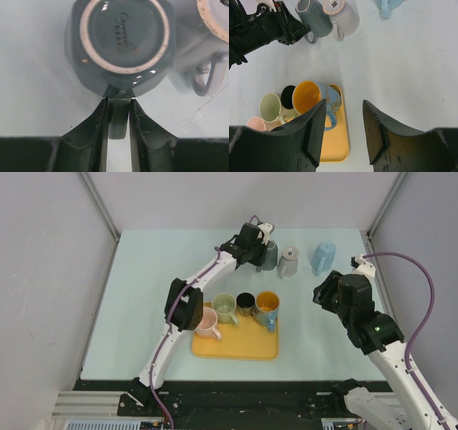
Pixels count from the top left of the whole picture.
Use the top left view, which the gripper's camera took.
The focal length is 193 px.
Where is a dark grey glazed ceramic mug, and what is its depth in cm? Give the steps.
Position in the image: (119, 34)
Endpoints: (79, 79), (175, 28)
Size in the image = √((175 - 79)² + (79 - 28)²) = 109 px
Physical size ≈ 6.0 cm
Depth = focal length · physical size / size in the image = 193 · 6.0 / 109 = 10.6 cm
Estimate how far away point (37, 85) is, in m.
0.200
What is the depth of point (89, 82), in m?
0.106
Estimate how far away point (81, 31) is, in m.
0.095
